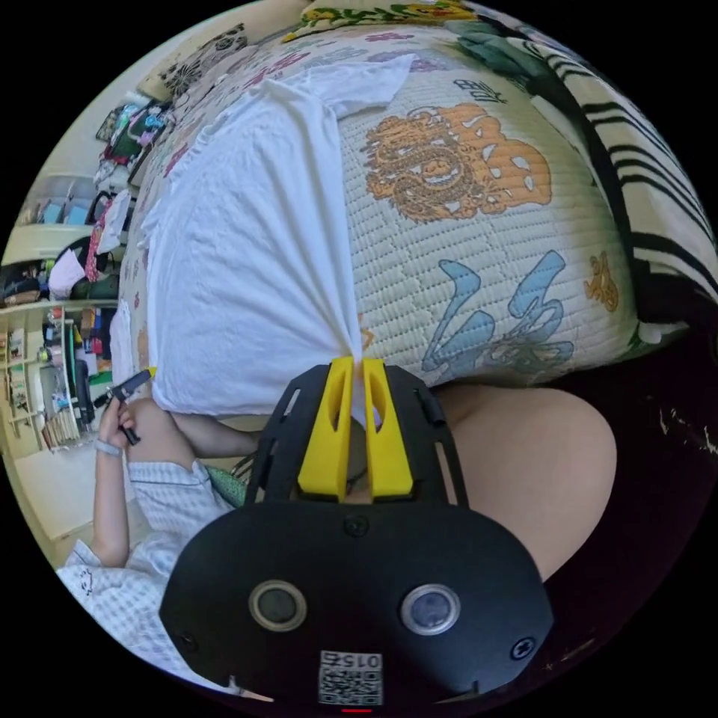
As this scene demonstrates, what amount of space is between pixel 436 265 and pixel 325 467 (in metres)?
0.151

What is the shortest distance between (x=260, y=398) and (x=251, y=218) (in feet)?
0.710

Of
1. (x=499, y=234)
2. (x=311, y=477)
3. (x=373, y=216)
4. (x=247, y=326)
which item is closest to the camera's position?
(x=311, y=477)

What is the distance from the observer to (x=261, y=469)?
0.205 feet

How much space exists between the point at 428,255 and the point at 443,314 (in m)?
0.048

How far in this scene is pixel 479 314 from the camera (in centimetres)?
13.4

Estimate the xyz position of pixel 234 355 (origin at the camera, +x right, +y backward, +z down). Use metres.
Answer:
(-0.154, -0.230, -0.009)

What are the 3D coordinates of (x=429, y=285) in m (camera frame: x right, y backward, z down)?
(0.052, -0.146, -0.059)

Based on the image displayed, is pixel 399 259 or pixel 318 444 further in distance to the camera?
pixel 399 259

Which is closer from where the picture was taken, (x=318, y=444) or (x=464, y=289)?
(x=318, y=444)

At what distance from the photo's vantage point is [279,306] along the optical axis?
193 mm

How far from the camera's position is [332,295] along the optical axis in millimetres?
173

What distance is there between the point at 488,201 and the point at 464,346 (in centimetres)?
12.8

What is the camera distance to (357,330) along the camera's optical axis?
170mm

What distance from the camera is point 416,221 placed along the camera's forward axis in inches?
5.75

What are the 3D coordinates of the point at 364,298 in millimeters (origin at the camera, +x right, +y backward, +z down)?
(4, -167, -53)

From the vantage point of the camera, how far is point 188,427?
40.4 cm

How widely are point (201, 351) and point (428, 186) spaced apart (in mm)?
342

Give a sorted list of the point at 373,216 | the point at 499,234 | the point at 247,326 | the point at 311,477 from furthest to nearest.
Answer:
the point at 247,326 → the point at 373,216 → the point at 499,234 → the point at 311,477

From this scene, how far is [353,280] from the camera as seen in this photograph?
0.556ft

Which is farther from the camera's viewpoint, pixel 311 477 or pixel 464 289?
pixel 464 289

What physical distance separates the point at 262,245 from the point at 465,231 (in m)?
0.195

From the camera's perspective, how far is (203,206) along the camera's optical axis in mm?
222
